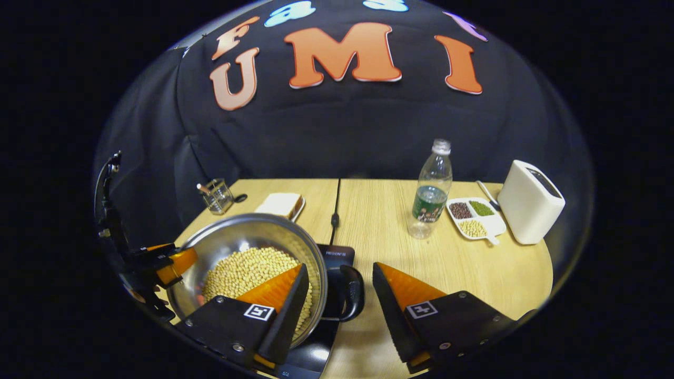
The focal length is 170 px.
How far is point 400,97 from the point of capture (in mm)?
410

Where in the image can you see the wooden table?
[378, 210]

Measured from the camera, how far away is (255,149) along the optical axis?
622mm

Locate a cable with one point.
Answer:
[334, 210]

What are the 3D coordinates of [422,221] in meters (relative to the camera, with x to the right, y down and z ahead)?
(0.168, 0.035, 0.301)

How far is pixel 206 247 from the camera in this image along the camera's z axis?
0.23 metres

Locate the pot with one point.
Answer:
[247,231]

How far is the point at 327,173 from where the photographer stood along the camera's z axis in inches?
25.75

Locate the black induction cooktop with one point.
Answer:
[339,256]

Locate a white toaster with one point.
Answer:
(528, 202)

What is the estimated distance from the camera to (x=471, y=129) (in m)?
0.41

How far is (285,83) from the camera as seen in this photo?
1.392ft

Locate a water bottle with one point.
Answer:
(432, 195)

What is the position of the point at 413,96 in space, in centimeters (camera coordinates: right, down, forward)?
(24.5, -38.3, 39.7)

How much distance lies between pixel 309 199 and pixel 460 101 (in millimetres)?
632

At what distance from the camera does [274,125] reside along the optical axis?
54.1cm

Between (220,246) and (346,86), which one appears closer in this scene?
(220,246)

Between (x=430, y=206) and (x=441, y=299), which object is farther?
(x=430, y=206)

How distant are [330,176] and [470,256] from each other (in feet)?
1.81

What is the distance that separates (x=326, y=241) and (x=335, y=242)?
0.068 ft

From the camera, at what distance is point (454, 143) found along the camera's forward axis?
473 millimetres

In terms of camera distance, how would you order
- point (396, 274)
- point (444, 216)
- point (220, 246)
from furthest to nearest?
point (444, 216) → point (220, 246) → point (396, 274)

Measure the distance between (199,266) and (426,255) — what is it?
41.8 centimetres
